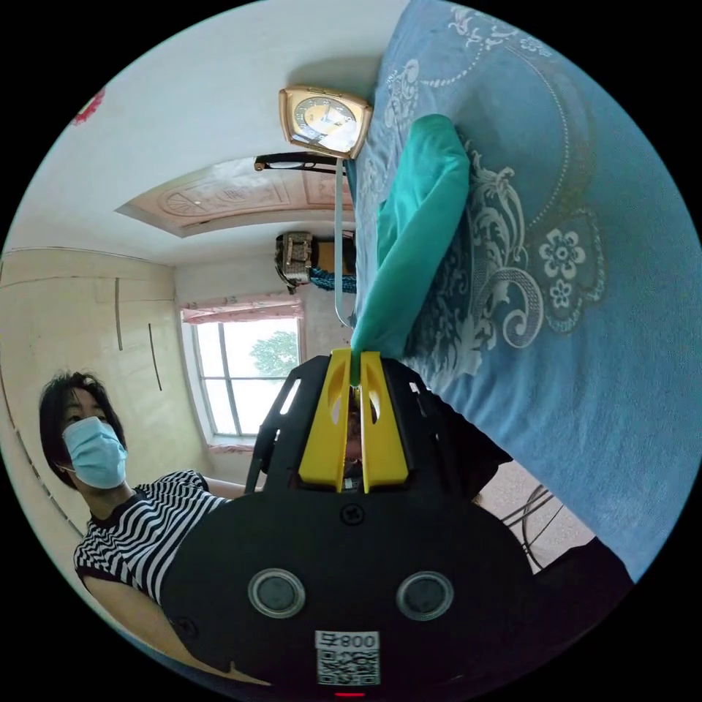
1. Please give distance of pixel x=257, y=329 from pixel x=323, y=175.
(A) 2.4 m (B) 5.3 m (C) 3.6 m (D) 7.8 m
(A) 2.4 m
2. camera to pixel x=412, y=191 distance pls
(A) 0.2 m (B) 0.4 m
(A) 0.2 m
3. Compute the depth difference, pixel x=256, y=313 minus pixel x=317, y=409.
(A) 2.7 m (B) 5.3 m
(A) 2.7 m
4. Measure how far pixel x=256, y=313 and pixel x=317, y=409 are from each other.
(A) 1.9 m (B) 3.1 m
(B) 3.1 m
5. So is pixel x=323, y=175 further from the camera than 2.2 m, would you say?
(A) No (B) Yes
(A) No
